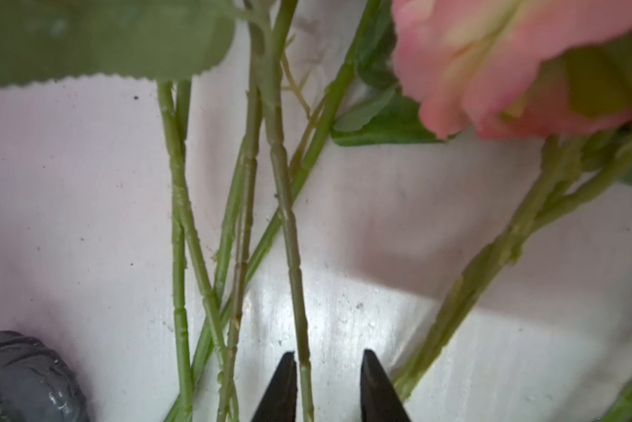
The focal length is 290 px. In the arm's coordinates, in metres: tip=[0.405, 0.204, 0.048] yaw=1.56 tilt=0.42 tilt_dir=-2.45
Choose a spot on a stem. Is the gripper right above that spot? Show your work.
Stem: at (188, 388)
Where the gripper would land: (340, 314)
Offset right in the image ≈ -0.075 m
Offset up in the image ≈ -0.043 m
Image right, in the arm's axes = (cos(yaw), sin(yaw)) = (cos(1.56), sin(1.56)) = (0.011, 1.000)
Image up, in the arm's axes = (-sin(yaw), cos(yaw)) = (-1.000, 0.011)
Move = offset right × image right + offset up × image up = -0.075 × (0.011, 1.000) + (-0.043) × (-1.000, 0.011) = (0.042, -0.075) m
New position = tip + move = (0.405, 0.204) + (0.042, -0.075) = (0.447, 0.129) m
Length of the move = √(0.042² + (-0.075)²) = 0.086 m
Lined up (within 0.02 m)? 0.086 ≥ 0.02, so no
